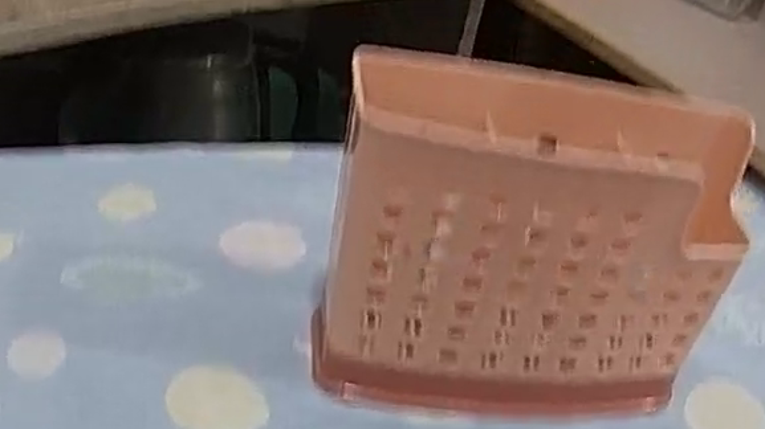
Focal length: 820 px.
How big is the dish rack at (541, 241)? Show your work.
Real size ≈ 16.2 cm
Edge pixels: (511, 415), (562, 75)
Size in pixels = √((562 - 511)² + (415 - 75)²) = 344 px
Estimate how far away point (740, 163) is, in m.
0.357
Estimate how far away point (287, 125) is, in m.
0.883
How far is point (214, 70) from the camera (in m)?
0.764
